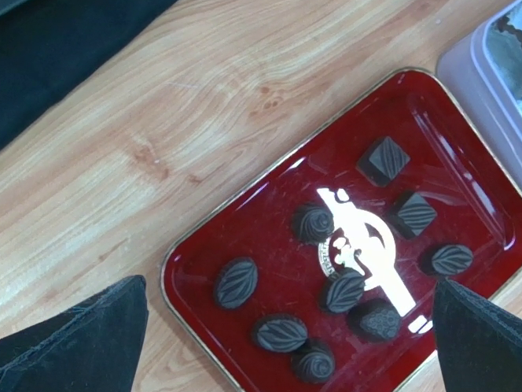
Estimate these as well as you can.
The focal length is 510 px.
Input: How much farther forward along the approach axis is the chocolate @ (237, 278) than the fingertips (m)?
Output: Approximately 0.100 metres.
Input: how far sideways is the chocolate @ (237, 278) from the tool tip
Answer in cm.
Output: 3.4 centimetres to the left, more or less.
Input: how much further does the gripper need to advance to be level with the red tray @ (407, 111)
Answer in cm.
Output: About 22.1 centimetres, forward only.
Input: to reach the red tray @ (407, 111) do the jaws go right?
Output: Yes.
